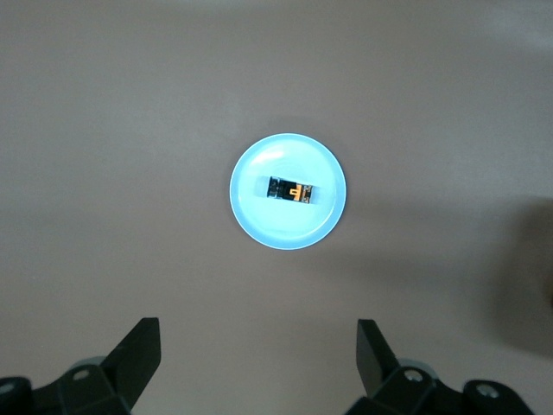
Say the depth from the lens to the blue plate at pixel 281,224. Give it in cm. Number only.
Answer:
55.8
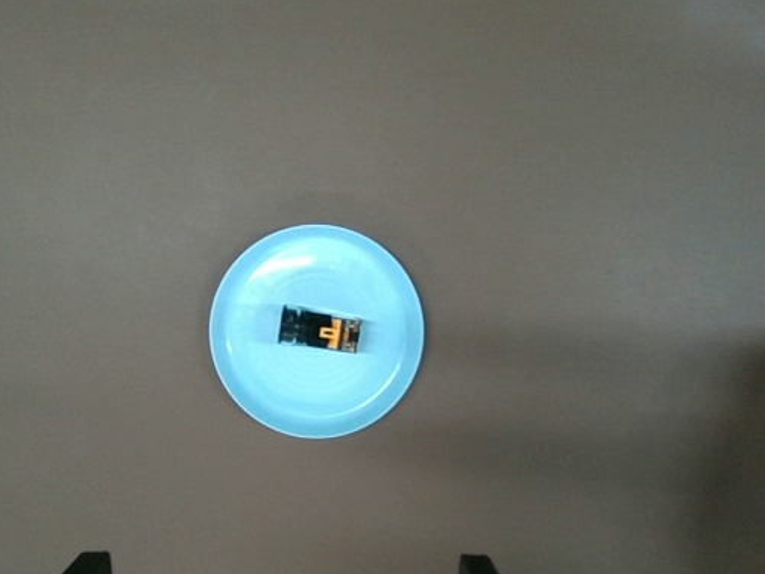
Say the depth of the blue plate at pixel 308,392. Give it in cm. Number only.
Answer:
53.3
